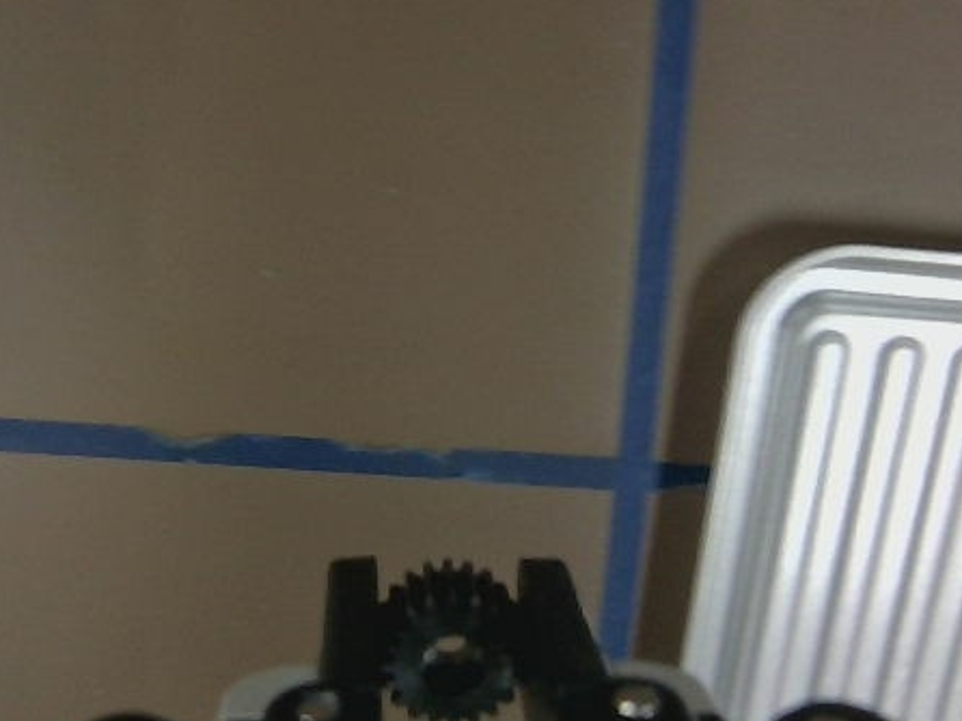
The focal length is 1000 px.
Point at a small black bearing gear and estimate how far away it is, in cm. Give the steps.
Position in the image: (447, 616)
Edges: (393, 643), (510, 643)
Size in pixels = 510 − 393 = 117 px
Actual size ≈ 1.5 cm
Distance = focal length × actual size / size in pixels = 1000 × 1.5 / 117 = 12.8 cm
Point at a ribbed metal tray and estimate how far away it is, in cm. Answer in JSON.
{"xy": [878, 558], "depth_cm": 28.6}
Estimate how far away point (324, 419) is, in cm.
27.5
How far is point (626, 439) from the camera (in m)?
0.28
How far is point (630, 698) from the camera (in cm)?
11.4
